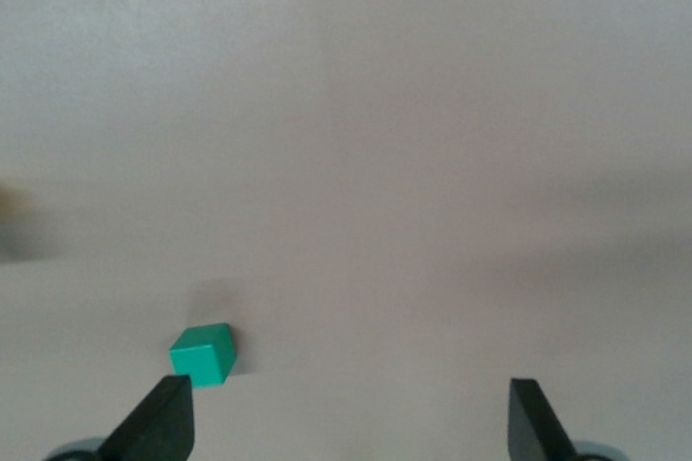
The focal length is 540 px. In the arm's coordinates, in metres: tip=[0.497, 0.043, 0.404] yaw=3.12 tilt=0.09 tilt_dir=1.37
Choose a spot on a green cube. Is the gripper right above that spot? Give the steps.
Green cube: at (202, 354)
Where the gripper would land: (384, 174)
Offset right in the image ≈ -0.190 m
Offset up in the image ≈ -0.180 m
Image right, in the arm's axes = (cos(yaw), sin(yaw)) = (cos(3.12), sin(3.12)) = (-1.000, 0.022)
Image up, in the arm's axes = (-sin(yaw), cos(yaw)) = (-0.022, -1.000)
Move = offset right × image right + offset up × image up = -0.190 × (-1.000, 0.022) + (-0.180) × (-0.022, -1.000) = (0.194, 0.176) m
New position = tip + move = (0.497, 0.043) + (0.194, 0.176) = (0.691, 0.219) m
Distance to move = √(0.194² + 0.176²) = 0.262 m
Lined up (within 0.02 m)? 0.262 ≥ 0.02, so no
